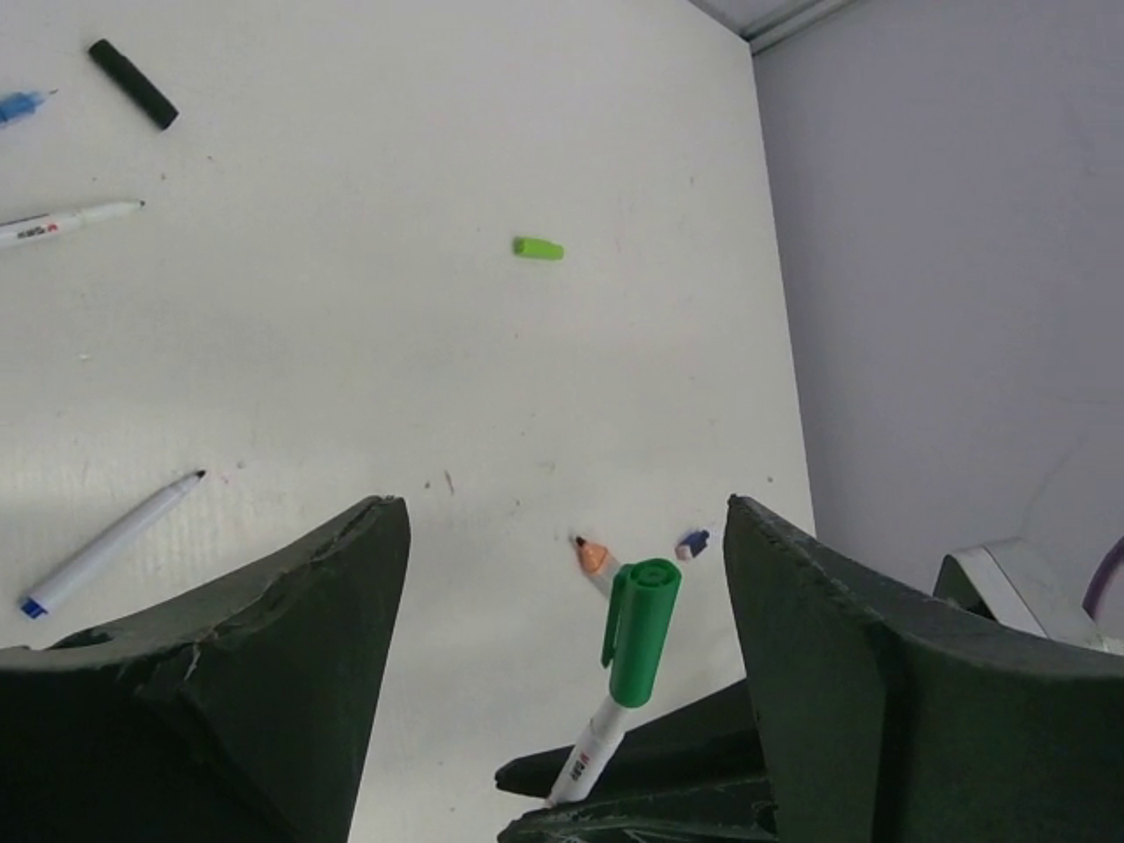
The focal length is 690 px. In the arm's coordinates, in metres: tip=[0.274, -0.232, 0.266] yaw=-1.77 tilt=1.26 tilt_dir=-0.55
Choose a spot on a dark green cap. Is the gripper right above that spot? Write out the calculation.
Dark green cap: pixel (645, 587)
Going straight down, the gripper lands at: (180, 549)
Gap right in the picture ≈ 0.018 m
Gap up in the picture ≈ -0.016 m
Picture right, in the arm's axes = (cos(yaw), sin(yaw)) = (cos(-1.77), sin(-1.77)) = (-0.198, -0.980)
Picture up, in the arm's axes = (-sin(yaw), cos(yaw)) = (0.980, -0.198)
Move = gap right × picture right + gap up × picture up = 0.018 × (-0.198, -0.980) + (-0.016) × (0.980, -0.198) = (-0.019, -0.014) m
Target = tip + move = (0.274, -0.232) + (-0.019, -0.014) = (0.255, -0.246) m
Distance to move = √((-0.019)² + (-0.014)²) = 0.024 m
Lined up (within 0.02 m)? 0.024 ≥ 0.02, so no
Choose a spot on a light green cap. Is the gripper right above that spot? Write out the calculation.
Light green cap: pixel (529, 246)
Going straight down, the gripper lands at: (180, 549)
Gap right in the picture ≈ 0.198 m
Gap up in the picture ≈ 0.222 m
Picture right, in the arm's axes = (cos(yaw), sin(yaw)) = (cos(-1.77), sin(-1.77)) = (-0.198, -0.980)
Picture up, in the arm's axes = (-sin(yaw), cos(yaw)) = (0.980, -0.198)
Move = gap right × picture right + gap up × picture up = 0.198 × (-0.198, -0.980) + 0.222 × (0.980, -0.198) = (0.178, -0.238) m
Target = tip + move = (0.274, -0.232) + (0.178, -0.238) = (0.452, -0.470) m
Distance to move = √(0.178² + (-0.238)²) = 0.297 m
Lined up (within 0.02 m)? 0.297 ≥ 0.02, so no
